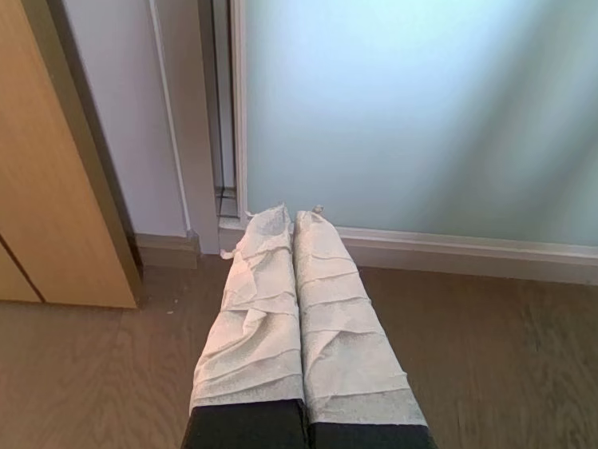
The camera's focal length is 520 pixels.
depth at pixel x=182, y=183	736 mm
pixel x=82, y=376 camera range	754 mm
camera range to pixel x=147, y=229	822 mm
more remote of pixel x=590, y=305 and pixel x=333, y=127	pixel x=590, y=305
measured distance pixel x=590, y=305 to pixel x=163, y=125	744 mm
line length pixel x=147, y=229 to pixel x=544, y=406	660 mm
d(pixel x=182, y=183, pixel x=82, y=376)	335 mm
